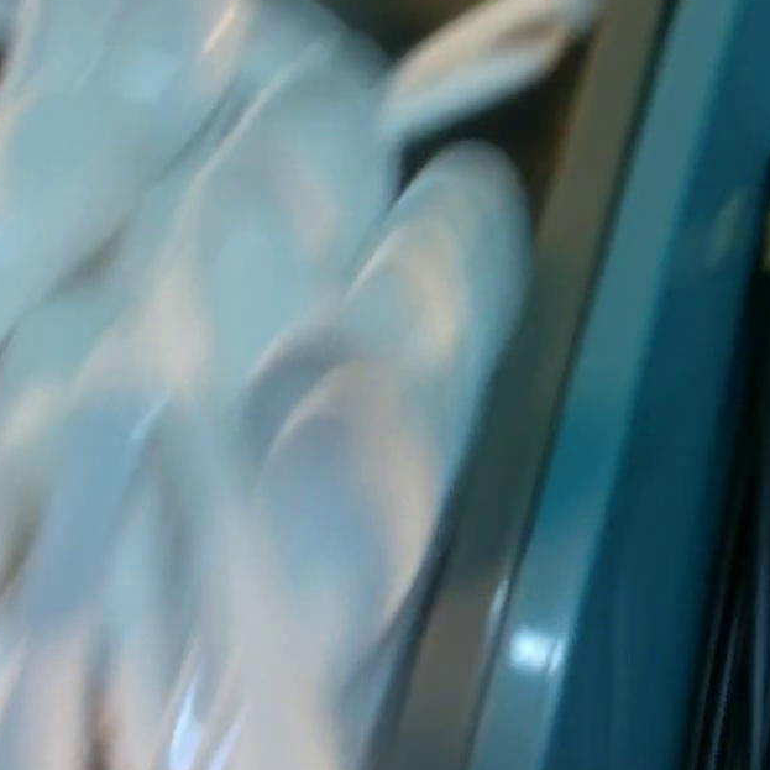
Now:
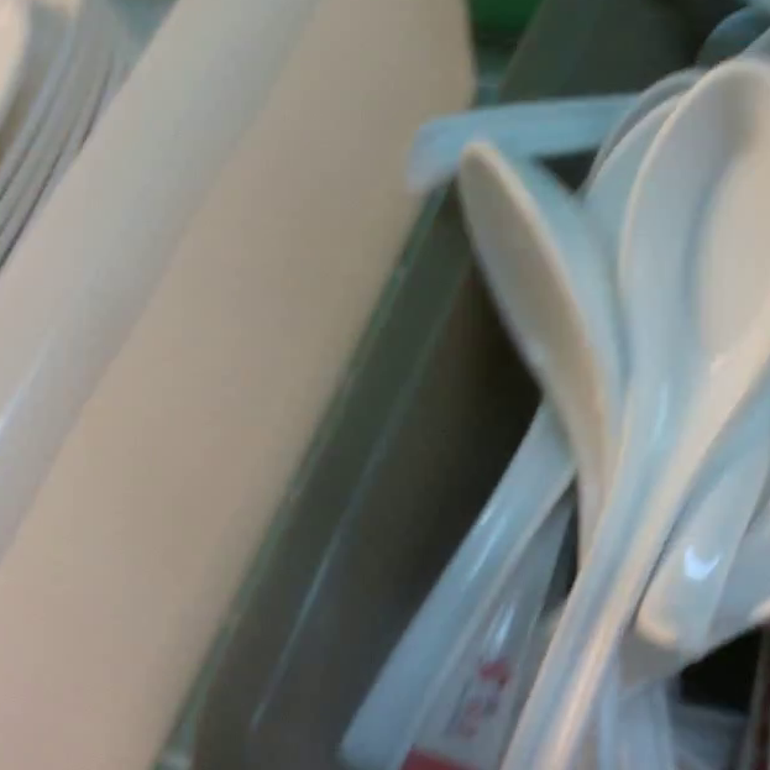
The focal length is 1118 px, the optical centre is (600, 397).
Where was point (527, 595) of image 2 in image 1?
out of view
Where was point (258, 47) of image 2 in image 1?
out of view
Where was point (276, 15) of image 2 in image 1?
out of view
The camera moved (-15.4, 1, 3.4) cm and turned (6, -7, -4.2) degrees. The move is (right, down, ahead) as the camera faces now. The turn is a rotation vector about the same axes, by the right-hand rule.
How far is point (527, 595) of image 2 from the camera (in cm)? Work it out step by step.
Match in image 1: out of view, so can't triangulate
Estimated depth ≈ 24.6 cm
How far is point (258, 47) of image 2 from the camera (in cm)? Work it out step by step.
Match in image 1: out of view, so can't triangulate
Estimated depth ≈ 23.7 cm
